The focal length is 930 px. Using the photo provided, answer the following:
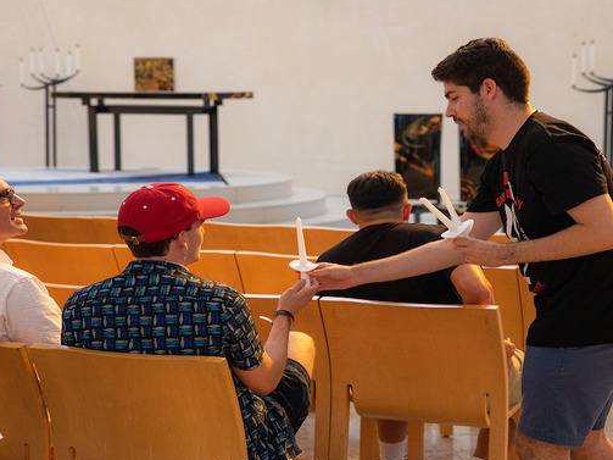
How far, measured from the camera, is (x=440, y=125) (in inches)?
271

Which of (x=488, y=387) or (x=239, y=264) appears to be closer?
(x=488, y=387)

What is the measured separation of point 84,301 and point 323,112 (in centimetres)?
948

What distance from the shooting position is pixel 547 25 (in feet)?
33.2

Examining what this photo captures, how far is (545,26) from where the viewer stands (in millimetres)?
10124

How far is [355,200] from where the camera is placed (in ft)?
9.53

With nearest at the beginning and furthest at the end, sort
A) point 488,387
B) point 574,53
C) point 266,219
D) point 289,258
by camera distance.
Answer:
point 488,387
point 289,258
point 266,219
point 574,53

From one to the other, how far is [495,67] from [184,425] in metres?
1.07

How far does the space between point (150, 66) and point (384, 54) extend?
10.3ft

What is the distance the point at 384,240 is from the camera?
2827mm

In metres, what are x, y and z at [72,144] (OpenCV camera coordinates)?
(-3.14, -1.15, 12.73)

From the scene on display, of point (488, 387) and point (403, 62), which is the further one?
point (403, 62)

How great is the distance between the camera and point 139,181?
8.75m

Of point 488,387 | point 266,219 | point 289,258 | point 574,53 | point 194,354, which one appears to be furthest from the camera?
point 574,53

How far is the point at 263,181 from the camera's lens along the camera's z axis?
28.7 ft

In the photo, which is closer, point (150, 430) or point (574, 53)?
point (150, 430)

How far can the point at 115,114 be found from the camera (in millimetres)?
8919

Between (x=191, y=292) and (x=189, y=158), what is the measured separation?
6737mm

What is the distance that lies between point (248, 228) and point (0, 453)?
2278 mm

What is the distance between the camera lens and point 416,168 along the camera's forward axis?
22.9 ft

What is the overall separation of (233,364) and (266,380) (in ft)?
0.30

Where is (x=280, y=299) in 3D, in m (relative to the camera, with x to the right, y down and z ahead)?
(-0.06, 0.17, 2.34)

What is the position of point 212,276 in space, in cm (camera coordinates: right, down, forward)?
(-35, 17, 348)
